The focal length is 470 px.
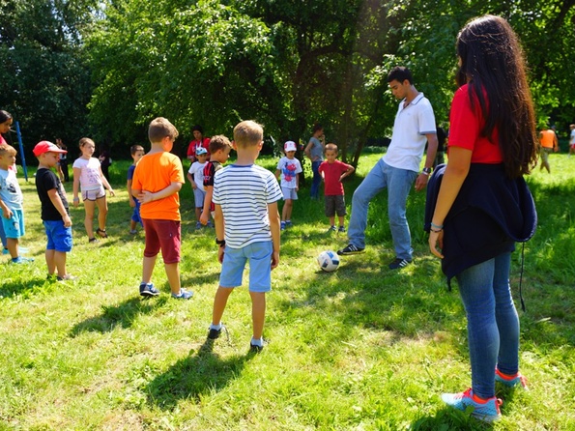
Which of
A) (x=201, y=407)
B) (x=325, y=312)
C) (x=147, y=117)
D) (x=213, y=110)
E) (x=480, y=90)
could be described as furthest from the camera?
(x=147, y=117)

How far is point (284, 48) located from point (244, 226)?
28.9 ft

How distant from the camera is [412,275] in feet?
17.5

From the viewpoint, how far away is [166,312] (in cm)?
454

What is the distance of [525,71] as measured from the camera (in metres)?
2.61

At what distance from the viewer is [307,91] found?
1252 cm

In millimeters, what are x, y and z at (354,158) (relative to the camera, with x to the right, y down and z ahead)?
(1868, -1586, 13263)

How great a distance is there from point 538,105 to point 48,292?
12264 millimetres

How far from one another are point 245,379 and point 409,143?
337 cm

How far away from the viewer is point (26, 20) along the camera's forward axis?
2781 centimetres

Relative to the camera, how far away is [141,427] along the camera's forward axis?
112 inches

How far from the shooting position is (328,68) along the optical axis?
42.0 ft

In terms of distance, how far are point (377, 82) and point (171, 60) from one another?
4.50m

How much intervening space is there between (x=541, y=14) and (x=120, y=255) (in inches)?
395

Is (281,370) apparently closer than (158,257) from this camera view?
Yes

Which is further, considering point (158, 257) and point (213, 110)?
point (213, 110)

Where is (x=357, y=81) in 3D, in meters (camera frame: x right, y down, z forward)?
(1.77, -3.42, 12.07)

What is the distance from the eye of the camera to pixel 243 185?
137 inches

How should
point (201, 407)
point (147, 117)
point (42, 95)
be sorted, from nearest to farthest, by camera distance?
point (201, 407) < point (147, 117) < point (42, 95)

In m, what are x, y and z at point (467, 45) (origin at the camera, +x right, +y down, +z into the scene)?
(0.95, -0.90, 2.51)

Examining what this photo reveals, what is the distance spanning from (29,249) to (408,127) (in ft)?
20.3

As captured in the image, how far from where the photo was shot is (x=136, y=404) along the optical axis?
3.05 metres

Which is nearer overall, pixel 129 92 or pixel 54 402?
pixel 54 402
